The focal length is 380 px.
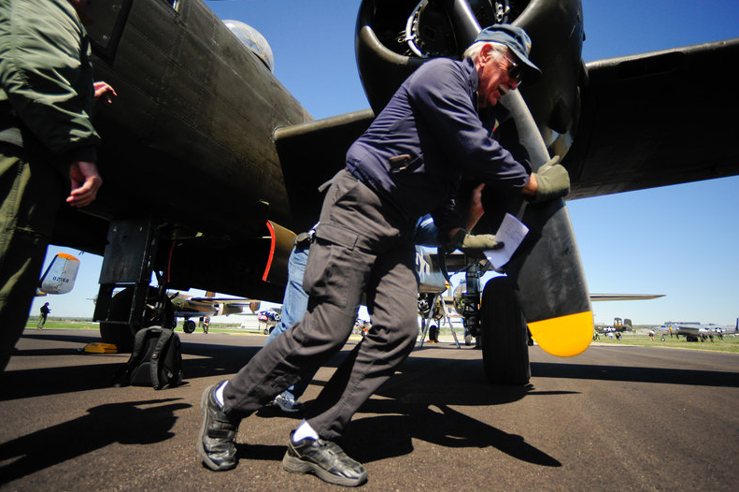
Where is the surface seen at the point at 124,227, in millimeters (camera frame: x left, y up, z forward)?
(2404, 192, 3822)

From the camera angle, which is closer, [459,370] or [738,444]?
[738,444]

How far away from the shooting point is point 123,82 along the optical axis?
2849 mm

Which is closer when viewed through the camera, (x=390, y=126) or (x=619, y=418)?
(x=390, y=126)

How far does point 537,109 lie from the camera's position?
2868mm

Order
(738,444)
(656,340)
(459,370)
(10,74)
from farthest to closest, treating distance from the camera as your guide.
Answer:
(656,340) → (459,370) → (738,444) → (10,74)

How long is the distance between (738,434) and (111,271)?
4920 millimetres

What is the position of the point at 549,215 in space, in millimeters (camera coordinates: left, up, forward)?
(-994, 171, 2037)

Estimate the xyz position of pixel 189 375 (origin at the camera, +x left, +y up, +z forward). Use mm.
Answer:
(1909, -1365, 4193)

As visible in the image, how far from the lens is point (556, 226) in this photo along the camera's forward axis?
2.02m

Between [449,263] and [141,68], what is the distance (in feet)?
36.7

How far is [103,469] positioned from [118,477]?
12cm

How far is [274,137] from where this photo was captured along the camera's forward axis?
4.45m

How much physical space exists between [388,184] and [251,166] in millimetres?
2961

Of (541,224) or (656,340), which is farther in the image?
(656,340)

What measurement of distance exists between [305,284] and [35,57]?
117cm

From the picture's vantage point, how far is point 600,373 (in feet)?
18.0

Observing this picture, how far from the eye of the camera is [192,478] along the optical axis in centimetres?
141

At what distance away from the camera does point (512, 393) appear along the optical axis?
3462 mm

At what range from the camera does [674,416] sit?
2.59m

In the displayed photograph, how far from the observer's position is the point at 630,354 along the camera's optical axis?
12.2 meters

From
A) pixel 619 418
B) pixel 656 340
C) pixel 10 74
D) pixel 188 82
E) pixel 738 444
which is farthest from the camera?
pixel 656 340

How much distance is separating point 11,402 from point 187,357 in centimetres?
440
